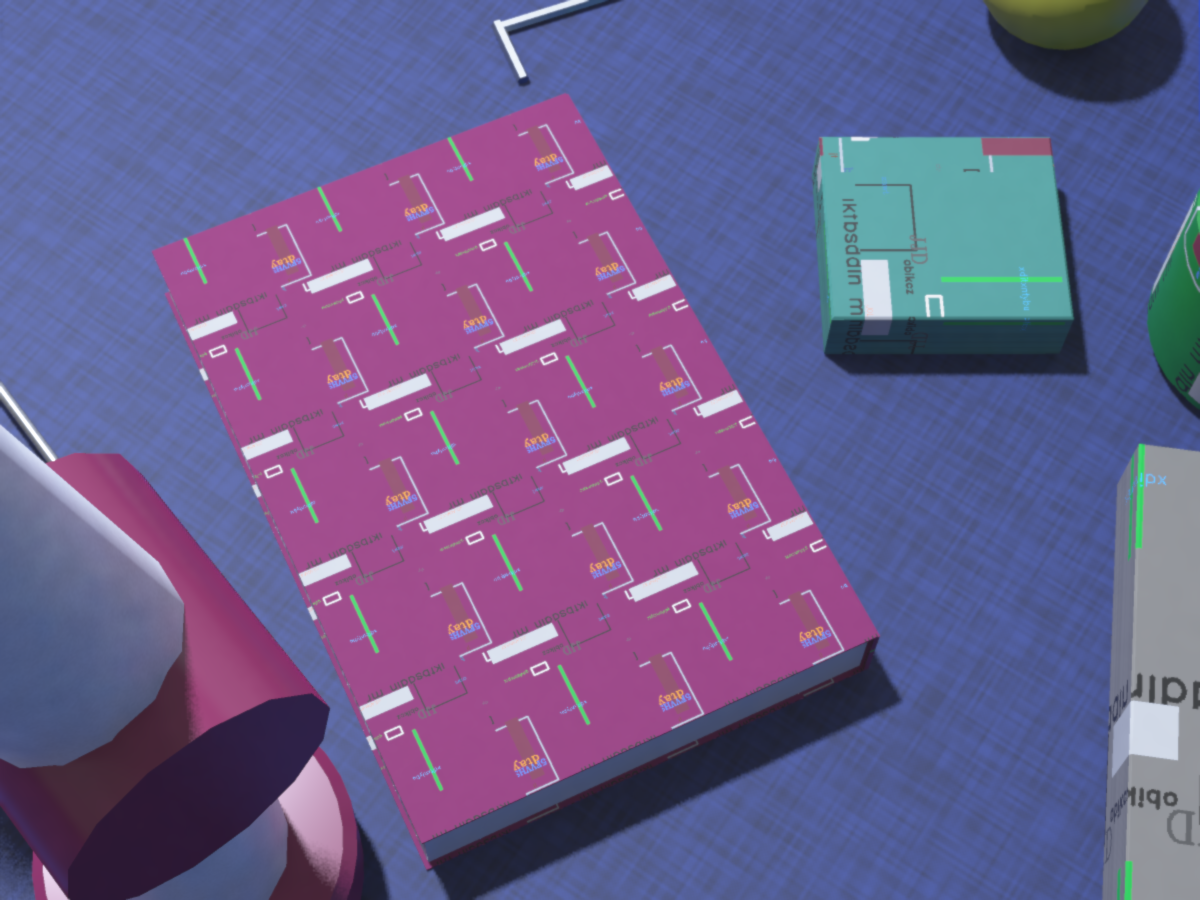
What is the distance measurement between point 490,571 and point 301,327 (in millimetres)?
113

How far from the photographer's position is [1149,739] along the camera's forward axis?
0.686 meters

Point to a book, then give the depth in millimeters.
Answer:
(509, 475), 726 millimeters

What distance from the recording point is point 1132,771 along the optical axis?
68.1cm

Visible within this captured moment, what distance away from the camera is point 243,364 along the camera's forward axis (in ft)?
2.439

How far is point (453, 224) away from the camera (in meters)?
0.770

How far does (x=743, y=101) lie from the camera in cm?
83.3

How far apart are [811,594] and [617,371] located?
103 mm

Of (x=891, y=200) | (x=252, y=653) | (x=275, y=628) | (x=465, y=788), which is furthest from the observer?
(x=891, y=200)

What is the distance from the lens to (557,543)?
71.6cm

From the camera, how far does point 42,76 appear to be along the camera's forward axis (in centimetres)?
83.2

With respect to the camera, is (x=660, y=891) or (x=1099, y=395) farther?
(x=1099, y=395)

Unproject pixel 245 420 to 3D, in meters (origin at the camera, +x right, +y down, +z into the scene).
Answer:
(-0.119, -0.010, 0.734)

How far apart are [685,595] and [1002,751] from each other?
11.7 cm

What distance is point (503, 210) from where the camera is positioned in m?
0.773

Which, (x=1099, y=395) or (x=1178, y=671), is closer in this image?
(x=1178, y=671)

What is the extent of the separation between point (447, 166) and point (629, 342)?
9.6 cm

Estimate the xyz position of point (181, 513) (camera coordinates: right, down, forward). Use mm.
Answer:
(-144, 22, 751)
